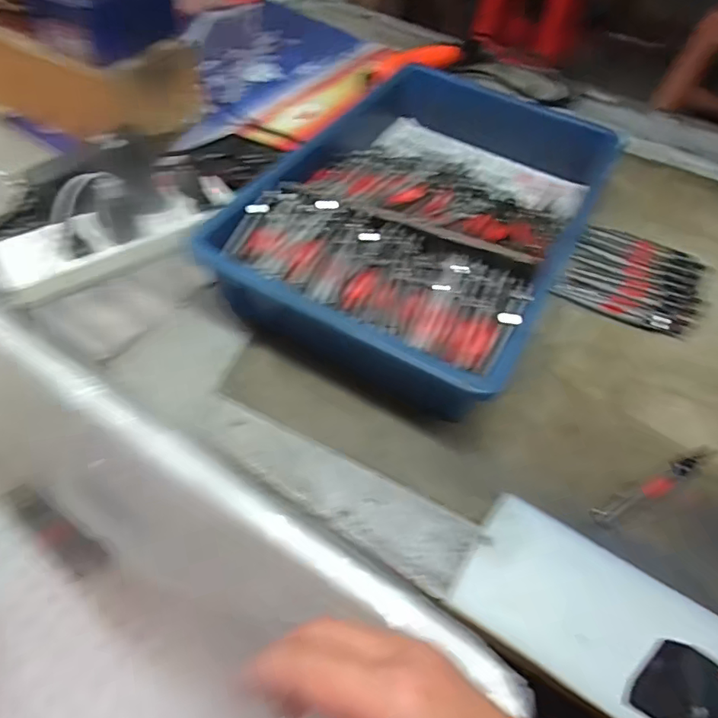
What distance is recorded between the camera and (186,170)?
22.13 inches

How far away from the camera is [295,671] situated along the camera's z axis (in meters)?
0.193

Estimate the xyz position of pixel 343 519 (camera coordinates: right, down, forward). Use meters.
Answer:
(-0.012, 0.117, 0.381)

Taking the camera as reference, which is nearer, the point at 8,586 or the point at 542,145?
the point at 8,586

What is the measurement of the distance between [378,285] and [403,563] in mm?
218

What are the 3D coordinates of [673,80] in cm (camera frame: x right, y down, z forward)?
(112.2, -99.5, 182.8)

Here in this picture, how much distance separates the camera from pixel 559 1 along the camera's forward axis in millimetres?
1812

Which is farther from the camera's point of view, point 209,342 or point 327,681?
point 209,342

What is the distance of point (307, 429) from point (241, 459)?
0.188ft

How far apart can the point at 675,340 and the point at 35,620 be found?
2.127 feet

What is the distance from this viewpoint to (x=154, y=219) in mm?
515

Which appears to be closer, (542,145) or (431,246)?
(431,246)

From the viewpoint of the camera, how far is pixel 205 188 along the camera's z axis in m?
0.542

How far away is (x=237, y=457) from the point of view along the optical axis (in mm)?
400

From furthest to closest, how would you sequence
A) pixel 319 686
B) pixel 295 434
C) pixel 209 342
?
pixel 209 342
pixel 295 434
pixel 319 686

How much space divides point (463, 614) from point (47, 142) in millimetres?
707

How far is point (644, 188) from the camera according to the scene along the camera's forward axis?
2.285 feet

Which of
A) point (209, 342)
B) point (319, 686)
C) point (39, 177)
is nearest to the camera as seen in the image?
point (319, 686)

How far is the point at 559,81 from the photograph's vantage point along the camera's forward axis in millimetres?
831

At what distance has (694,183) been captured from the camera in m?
0.687

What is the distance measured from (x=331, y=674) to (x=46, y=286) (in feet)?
1.395

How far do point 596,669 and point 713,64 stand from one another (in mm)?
2270

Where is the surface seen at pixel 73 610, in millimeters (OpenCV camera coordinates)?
(-257, 226, 471)
